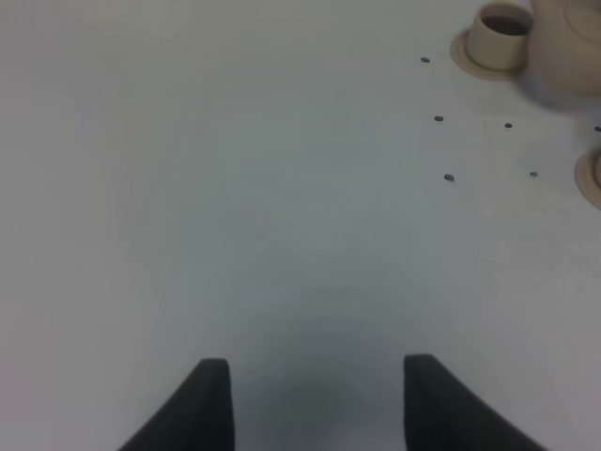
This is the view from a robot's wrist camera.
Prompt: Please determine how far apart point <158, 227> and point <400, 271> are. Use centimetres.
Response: 16.4 cm.

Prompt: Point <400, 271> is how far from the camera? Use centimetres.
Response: 37.4 cm.

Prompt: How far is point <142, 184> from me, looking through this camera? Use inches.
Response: 16.0 in.

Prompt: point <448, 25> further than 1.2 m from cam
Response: No.

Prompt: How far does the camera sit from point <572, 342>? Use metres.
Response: 0.351 m.

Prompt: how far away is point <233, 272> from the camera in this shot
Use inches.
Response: 14.5 in.

